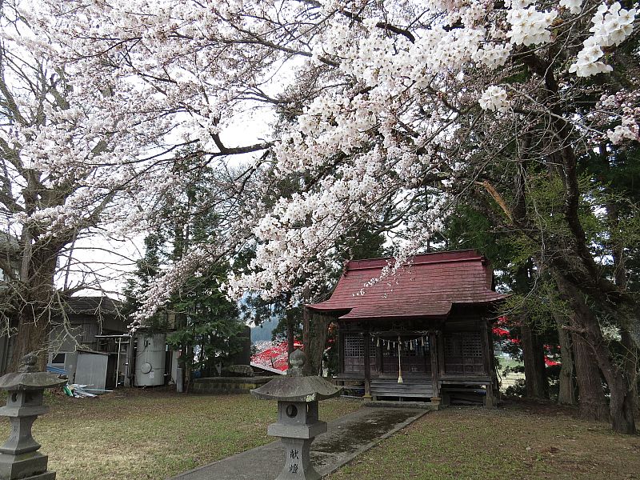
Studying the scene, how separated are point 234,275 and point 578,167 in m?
9.50

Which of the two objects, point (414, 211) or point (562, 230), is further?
point (414, 211)

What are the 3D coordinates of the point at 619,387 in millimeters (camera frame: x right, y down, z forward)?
(5962, 2937, 8555)

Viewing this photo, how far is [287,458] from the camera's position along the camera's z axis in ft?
13.2

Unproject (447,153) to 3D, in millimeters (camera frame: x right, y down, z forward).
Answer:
(1543, -1050, 5199)

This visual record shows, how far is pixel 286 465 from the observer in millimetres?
4020

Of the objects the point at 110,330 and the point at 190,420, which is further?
the point at 110,330

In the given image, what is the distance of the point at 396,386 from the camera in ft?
43.0

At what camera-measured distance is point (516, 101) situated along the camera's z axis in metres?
3.99

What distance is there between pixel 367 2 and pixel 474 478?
583cm

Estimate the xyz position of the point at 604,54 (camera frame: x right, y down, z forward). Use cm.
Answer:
(155, -101, 235)

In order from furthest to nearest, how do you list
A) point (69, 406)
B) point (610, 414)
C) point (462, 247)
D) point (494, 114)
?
point (462, 247)
point (69, 406)
point (610, 414)
point (494, 114)

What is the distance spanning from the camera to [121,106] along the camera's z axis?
6660mm

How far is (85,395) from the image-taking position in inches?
590

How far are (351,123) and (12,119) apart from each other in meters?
11.9

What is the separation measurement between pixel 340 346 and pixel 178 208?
844cm

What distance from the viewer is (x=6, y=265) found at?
40.7 ft

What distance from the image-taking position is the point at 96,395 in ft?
50.5

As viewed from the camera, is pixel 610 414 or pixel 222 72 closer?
pixel 222 72

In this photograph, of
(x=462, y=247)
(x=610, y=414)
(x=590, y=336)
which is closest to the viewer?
(x=590, y=336)

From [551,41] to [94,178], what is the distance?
6517mm

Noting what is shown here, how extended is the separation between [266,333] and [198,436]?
16.7m

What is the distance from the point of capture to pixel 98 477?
215 inches
